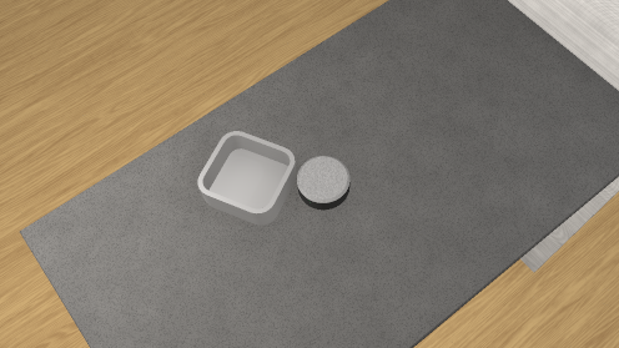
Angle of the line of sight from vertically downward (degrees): 29°
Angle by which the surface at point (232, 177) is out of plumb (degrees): 90°
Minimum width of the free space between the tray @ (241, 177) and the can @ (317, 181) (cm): 0.7 cm
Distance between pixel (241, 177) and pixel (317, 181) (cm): 13.4 cm
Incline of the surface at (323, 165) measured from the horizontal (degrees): 0°
